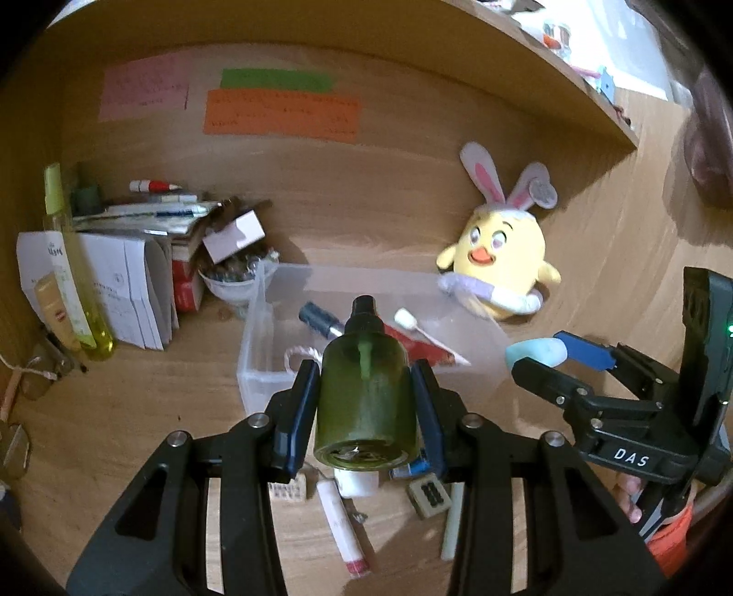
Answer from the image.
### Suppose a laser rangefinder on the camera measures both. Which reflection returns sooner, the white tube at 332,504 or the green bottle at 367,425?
the green bottle

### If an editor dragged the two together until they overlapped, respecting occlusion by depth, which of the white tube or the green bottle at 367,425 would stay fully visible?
the green bottle

